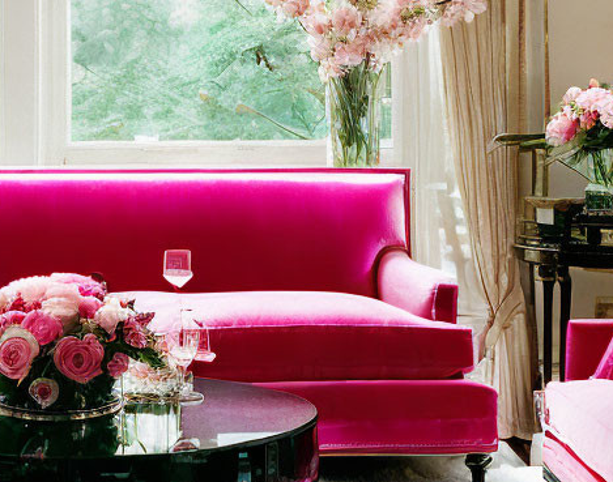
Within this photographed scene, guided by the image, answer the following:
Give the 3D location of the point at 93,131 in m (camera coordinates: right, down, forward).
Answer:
(-0.82, -0.42, 4.27)

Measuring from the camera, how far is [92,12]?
424cm

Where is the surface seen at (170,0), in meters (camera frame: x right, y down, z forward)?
(-0.52, -0.93, 4.27)

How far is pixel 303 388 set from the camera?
3.05 m

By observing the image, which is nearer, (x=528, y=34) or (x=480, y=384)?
(x=480, y=384)

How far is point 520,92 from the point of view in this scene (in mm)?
4139

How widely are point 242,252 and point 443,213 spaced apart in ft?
2.98

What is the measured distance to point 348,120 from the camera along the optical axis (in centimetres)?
387

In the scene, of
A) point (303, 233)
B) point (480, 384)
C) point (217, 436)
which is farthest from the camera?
point (303, 233)

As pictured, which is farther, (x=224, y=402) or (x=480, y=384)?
(x=480, y=384)

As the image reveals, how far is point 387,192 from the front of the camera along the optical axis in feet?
12.4

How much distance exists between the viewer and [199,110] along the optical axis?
430 centimetres

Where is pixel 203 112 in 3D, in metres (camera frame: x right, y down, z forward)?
(-0.40, -0.50, 4.30)

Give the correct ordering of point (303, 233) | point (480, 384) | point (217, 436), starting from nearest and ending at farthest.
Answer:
point (217, 436) < point (480, 384) < point (303, 233)

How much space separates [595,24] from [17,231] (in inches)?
88.1

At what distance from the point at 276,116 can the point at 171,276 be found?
5.70ft

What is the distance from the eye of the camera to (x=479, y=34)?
407 centimetres

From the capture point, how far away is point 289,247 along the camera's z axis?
3700 millimetres

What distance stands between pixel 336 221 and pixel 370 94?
467 mm

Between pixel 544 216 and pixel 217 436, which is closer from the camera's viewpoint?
pixel 217 436

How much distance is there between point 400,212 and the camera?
149 inches

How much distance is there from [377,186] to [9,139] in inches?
55.9

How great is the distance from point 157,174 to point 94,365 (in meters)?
1.65
